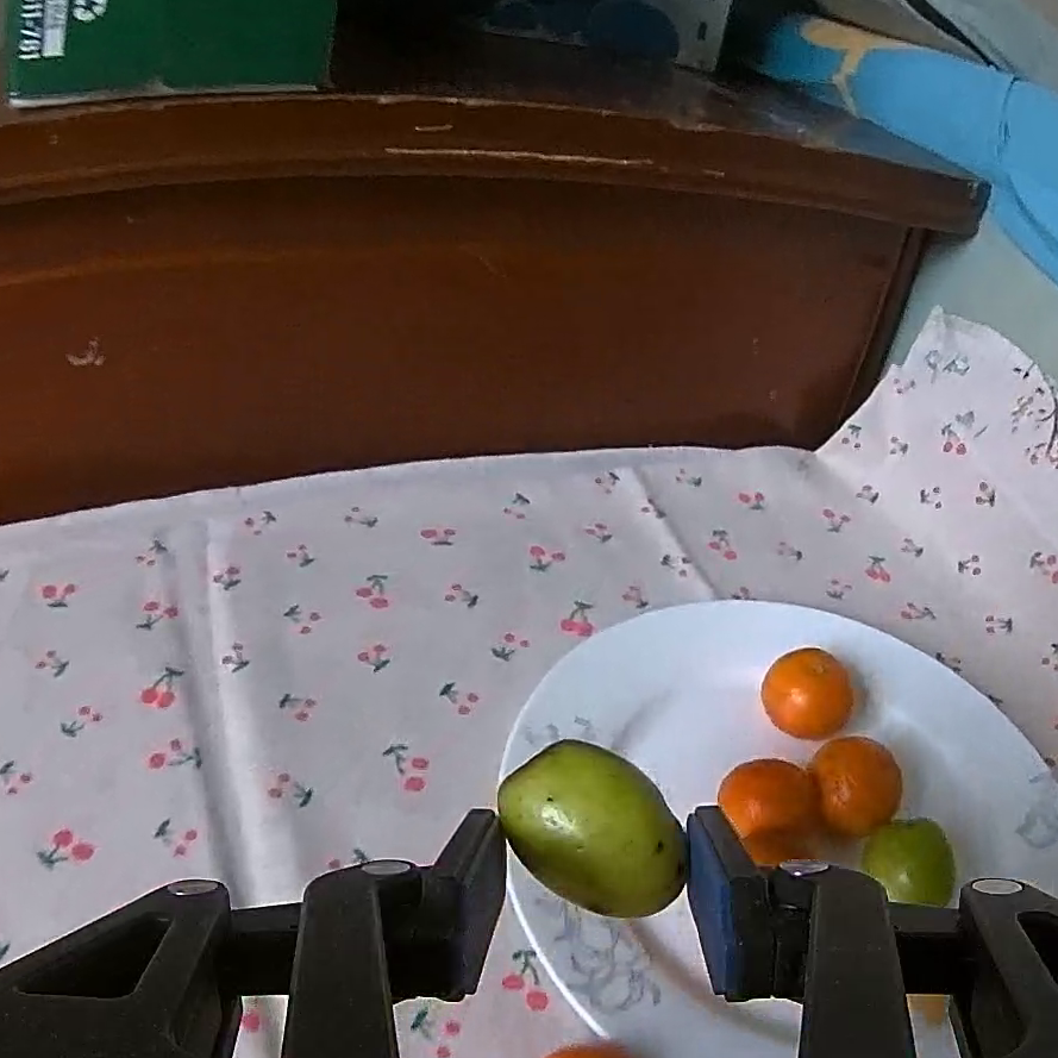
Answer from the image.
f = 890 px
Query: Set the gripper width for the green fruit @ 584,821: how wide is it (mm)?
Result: 24
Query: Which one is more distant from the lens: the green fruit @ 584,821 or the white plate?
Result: white plate
